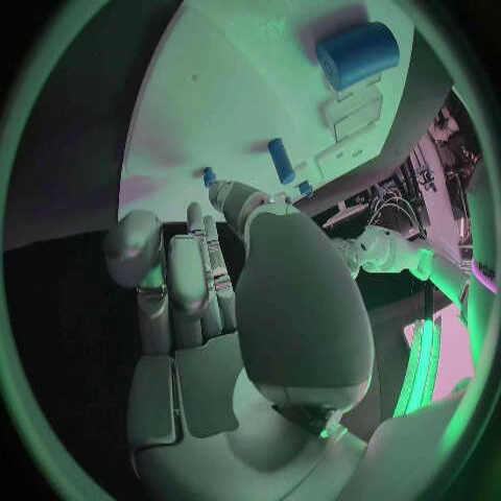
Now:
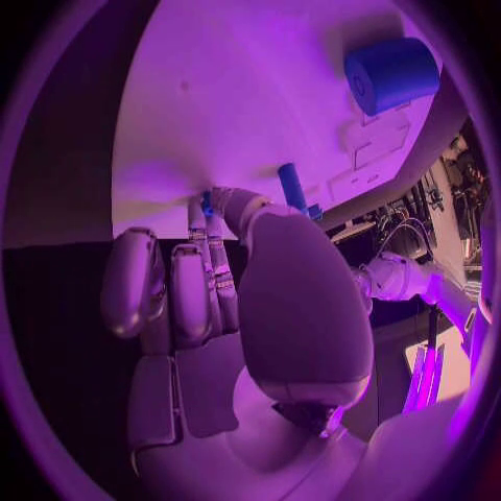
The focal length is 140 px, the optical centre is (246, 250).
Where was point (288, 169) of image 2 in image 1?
[277, 146]
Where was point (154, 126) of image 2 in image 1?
[164, 110]
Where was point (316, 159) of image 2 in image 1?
[301, 135]
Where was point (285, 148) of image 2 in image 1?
[272, 126]
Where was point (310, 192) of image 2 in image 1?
[299, 168]
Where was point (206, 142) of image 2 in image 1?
[205, 123]
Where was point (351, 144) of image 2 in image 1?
[330, 119]
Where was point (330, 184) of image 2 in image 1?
[317, 160]
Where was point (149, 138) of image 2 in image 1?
[159, 120]
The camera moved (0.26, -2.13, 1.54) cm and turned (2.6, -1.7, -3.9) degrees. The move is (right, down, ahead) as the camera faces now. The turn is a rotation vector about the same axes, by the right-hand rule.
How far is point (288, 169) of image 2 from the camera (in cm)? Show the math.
In image 1: (277, 146)
Lens distortion: too large to triangulate
Estimated depth ~ 11.2 cm
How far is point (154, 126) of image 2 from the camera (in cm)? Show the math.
In image 1: (164, 110)
Lens distortion: too large to triangulate
Estimated depth ~ 5.6 cm
